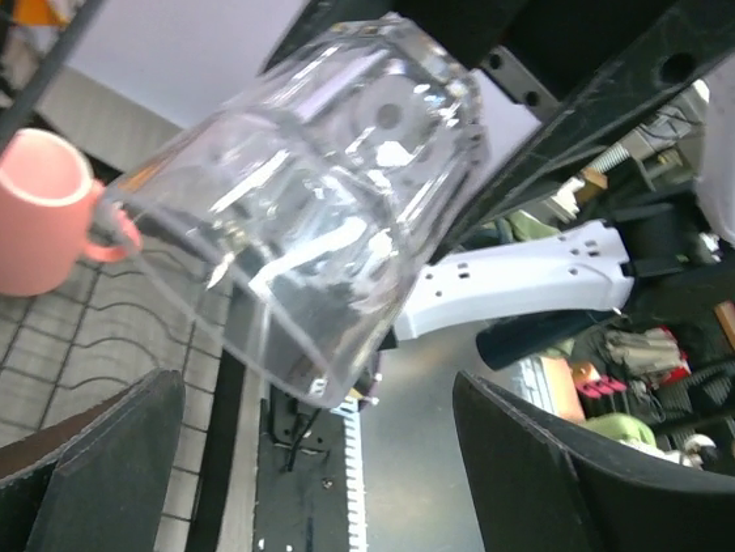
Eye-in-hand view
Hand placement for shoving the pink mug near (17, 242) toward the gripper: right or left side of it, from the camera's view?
left
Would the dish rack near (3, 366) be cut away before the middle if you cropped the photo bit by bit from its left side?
yes
